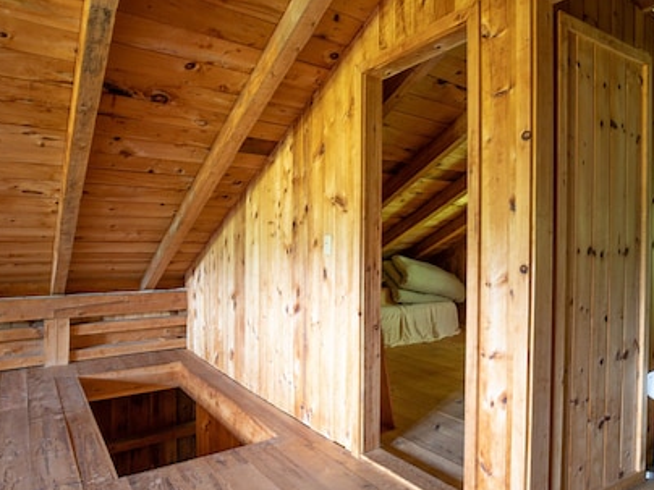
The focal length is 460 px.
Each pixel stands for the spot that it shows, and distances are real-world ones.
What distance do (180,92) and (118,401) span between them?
3.83 m

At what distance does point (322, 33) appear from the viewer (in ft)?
7.34

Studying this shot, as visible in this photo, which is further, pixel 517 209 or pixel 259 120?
pixel 259 120

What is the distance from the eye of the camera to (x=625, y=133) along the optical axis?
182 cm

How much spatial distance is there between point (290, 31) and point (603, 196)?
4.80 feet

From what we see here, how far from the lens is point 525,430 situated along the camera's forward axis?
56.8 inches

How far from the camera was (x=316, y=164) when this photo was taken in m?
2.60

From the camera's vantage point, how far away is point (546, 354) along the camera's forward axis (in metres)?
1.48

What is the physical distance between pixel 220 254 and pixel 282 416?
1.60 m

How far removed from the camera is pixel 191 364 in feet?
13.7

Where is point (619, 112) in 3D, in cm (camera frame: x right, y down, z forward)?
(123, -56, 179)

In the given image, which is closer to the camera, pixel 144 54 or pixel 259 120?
pixel 144 54

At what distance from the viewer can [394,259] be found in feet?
18.1

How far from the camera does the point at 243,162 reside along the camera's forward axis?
10.3 ft

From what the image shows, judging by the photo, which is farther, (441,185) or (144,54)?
(441,185)

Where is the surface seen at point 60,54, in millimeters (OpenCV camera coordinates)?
(-1100, -800, 2072)

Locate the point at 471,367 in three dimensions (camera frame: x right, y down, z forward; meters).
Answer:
(0.55, 0.46, 1.64)

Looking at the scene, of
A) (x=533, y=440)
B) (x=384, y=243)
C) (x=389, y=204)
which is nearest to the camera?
(x=533, y=440)

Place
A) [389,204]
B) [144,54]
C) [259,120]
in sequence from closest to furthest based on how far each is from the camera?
[144,54], [259,120], [389,204]

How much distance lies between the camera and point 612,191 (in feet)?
5.76

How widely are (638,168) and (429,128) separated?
1.90 m

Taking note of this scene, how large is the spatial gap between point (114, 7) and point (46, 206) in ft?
5.89

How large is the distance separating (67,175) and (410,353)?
335 cm
